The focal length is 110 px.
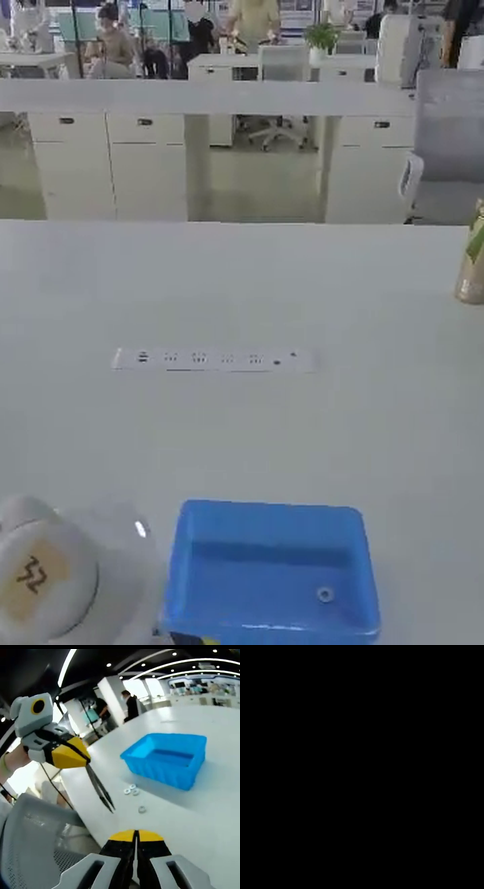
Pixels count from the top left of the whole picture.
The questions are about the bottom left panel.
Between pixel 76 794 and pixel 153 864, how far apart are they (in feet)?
1.07

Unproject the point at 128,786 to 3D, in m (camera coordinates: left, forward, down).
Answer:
(-0.020, 0.237, 0.039)

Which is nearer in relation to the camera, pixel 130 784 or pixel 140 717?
pixel 130 784

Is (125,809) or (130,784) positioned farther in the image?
(130,784)

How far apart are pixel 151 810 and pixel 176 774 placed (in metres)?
0.07

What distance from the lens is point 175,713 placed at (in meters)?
0.59

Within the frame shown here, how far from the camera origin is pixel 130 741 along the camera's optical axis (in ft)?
1.53

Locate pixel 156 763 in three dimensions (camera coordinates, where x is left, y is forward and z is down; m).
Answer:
(-0.061, 0.170, -0.010)

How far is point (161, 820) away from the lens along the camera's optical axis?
0.14 m

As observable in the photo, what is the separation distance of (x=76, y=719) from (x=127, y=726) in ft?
11.87

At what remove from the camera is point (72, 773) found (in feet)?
1.65

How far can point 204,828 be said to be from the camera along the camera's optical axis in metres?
0.09

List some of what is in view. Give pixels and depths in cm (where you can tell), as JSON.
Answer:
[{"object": "loose washers", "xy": [133, 787], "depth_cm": 22.3}, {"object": "container", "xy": [174, 776], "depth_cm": 15.6}, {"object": "tweezers", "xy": [100, 786]}]

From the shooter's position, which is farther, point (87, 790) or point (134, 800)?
point (87, 790)

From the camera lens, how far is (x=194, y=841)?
0.288 feet

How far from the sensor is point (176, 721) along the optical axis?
0.46 metres

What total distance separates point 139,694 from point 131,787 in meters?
5.11

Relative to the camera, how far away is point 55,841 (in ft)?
0.49
